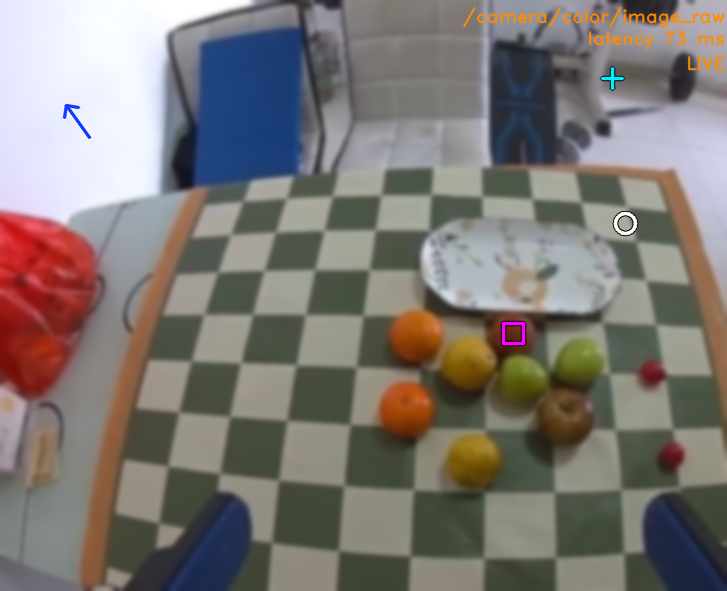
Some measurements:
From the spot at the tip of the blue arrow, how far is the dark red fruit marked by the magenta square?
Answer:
They're about 0.992 m apart.
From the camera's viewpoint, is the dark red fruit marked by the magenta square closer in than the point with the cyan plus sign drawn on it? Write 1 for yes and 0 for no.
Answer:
1
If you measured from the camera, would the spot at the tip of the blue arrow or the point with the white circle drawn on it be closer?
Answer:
It looks like the point with the white circle drawn on it is nearer.
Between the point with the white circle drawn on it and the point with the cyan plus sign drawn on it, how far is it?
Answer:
The distance is about 2.053 m.
